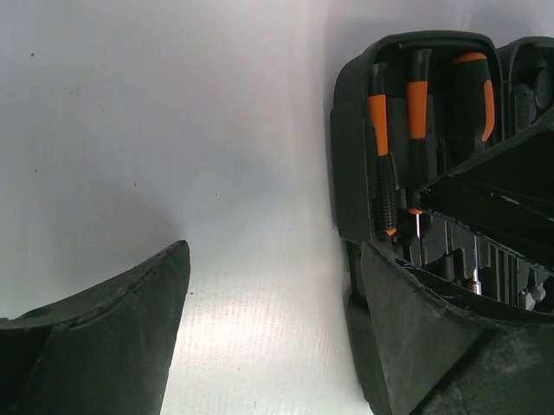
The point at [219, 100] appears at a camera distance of 15.8 cm.
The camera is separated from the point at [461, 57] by 21.3 cm.
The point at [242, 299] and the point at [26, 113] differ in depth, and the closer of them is the point at [26, 113].
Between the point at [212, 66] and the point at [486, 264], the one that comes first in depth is the point at [212, 66].
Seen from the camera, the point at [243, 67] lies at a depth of 16.4 cm.
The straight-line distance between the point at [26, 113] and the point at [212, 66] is 7.7 cm.
